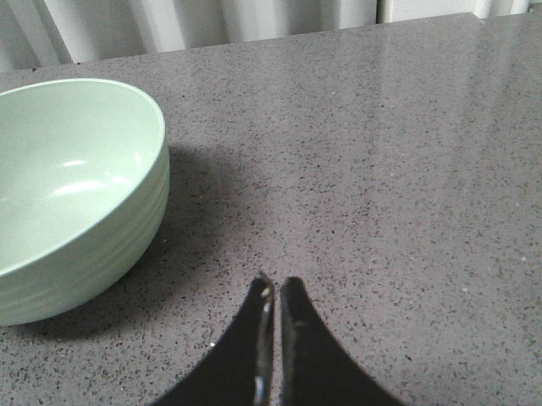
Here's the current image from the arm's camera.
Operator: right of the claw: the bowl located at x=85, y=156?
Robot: No
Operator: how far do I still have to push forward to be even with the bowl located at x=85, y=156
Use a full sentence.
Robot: Counting only the direction the gripper points, the bowl located at x=85, y=156 is ahead of the jaw tips by 24.8 cm.
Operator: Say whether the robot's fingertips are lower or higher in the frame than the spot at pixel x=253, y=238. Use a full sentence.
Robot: In the frame, the robot's fingertips appear lower than the spot at pixel x=253, y=238.
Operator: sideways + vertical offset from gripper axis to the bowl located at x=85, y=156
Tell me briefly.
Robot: You'd move 15.8 cm to the left and 2.4 cm down.
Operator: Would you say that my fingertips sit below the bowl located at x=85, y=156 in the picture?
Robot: Yes.
